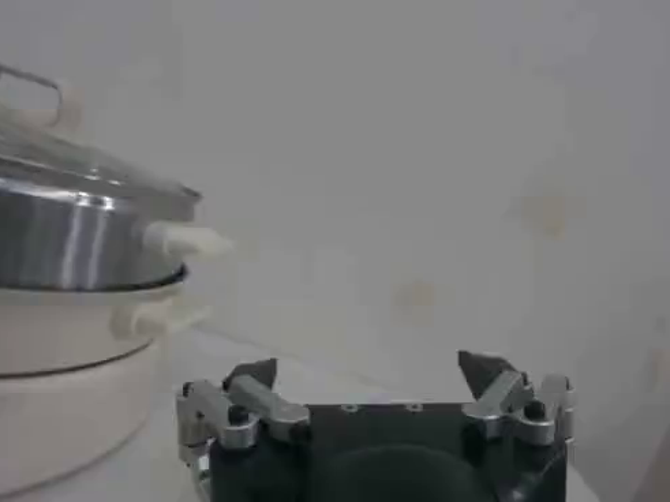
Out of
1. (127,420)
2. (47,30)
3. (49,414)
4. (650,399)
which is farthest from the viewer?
(47,30)

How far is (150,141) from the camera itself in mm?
714

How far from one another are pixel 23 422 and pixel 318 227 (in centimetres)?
44.5

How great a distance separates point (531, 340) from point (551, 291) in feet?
0.26

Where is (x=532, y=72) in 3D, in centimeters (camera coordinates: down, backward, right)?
(-24.9, -61.3, 27.7)

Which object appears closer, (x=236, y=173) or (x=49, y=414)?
(x=49, y=414)

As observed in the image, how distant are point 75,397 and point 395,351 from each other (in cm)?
45.7

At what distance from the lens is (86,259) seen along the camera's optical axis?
28.6 cm

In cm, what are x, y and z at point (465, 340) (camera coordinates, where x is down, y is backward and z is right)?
(13.4, -66.0, 19.7)

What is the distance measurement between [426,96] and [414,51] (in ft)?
0.21

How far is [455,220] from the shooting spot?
2.115ft

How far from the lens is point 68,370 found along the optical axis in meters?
0.30

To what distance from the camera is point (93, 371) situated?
1.033 ft

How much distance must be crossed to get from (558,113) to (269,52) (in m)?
0.42

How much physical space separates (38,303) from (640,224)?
712mm

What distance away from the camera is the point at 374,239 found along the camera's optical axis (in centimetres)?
66.0

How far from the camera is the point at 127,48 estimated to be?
0.71m

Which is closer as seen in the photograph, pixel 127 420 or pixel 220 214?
pixel 127 420

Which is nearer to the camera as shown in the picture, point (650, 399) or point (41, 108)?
point (650, 399)

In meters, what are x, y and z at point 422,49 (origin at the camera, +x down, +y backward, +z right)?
(-0.284, -0.626, 0.124)

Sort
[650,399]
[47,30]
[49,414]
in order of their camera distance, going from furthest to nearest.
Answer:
[47,30], [650,399], [49,414]

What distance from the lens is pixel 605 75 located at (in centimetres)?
60.4

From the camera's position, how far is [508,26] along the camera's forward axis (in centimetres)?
61.1
